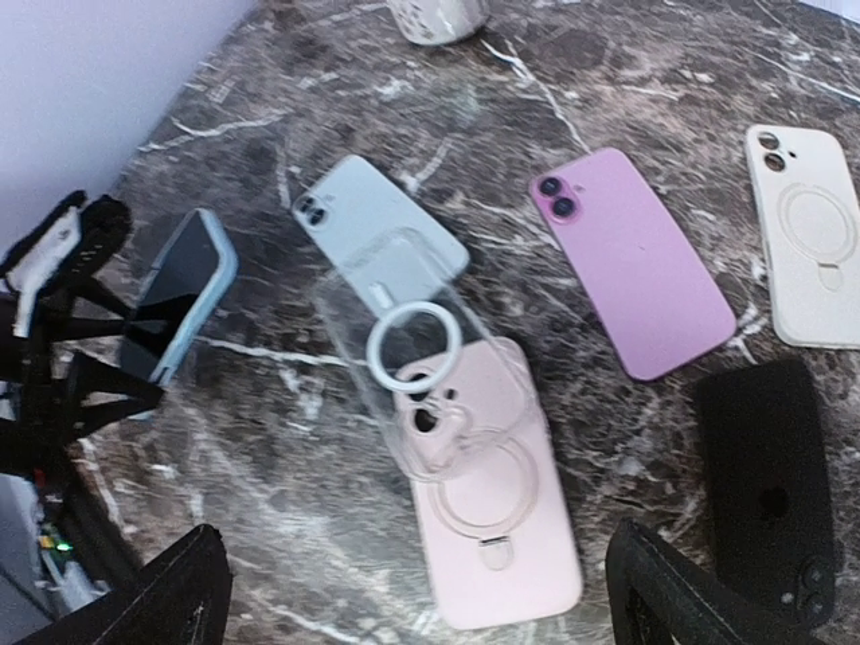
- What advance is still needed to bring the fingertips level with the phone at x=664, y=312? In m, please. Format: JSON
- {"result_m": 0.144}
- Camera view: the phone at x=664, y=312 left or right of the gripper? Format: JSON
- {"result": "right"}
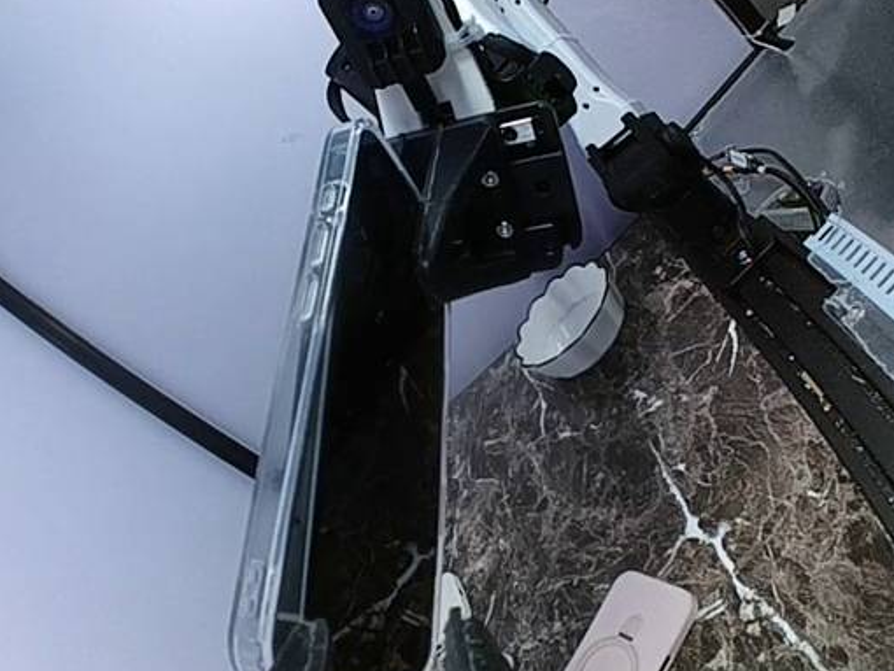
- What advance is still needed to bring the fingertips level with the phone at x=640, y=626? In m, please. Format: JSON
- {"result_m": 0.168}
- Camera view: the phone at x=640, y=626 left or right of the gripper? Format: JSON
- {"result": "right"}
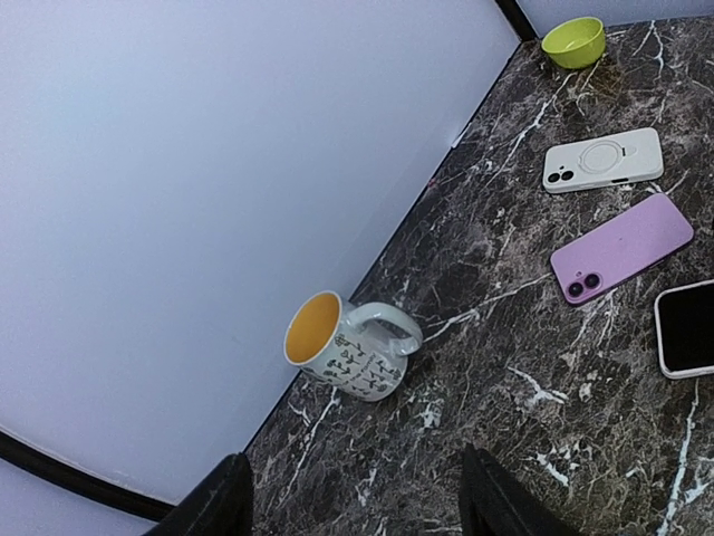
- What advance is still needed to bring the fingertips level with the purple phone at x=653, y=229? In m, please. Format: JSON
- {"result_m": 0.211}
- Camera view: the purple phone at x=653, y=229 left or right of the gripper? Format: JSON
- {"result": "right"}
